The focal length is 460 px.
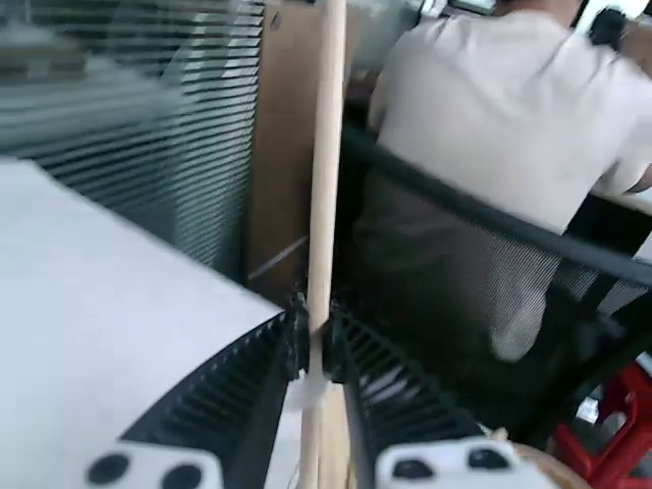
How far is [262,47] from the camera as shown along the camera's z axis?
1.008m

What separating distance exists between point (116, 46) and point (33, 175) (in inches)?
10.92

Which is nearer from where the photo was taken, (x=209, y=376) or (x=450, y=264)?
(x=209, y=376)

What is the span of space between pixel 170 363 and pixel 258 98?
2.509ft

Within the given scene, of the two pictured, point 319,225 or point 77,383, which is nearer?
point 319,225

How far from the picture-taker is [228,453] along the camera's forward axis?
8.1 centimetres

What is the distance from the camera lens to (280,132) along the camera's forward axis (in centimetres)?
116.7

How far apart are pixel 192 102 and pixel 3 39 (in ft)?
1.108

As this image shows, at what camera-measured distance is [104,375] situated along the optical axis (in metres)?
0.422

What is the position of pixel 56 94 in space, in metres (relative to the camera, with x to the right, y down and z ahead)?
(-0.456, -0.246, 0.751)

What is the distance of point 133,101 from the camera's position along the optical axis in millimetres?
852

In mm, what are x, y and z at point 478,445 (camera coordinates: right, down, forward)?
(25, 35, 81)

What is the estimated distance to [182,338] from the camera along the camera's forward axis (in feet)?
1.573

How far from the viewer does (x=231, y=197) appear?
3.755 ft

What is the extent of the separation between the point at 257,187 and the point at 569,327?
2.671 ft

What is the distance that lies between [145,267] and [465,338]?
1.521 ft

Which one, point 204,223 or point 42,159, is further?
point 204,223

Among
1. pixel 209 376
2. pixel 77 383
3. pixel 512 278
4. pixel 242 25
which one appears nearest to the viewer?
pixel 209 376

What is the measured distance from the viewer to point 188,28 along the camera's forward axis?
2.870ft

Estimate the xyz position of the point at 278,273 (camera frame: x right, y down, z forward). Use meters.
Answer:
(-0.181, 0.090, 1.438)

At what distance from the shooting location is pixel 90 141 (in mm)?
821

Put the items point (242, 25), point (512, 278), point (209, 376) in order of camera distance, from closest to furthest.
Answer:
point (209, 376)
point (512, 278)
point (242, 25)

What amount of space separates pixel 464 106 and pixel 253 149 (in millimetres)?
605
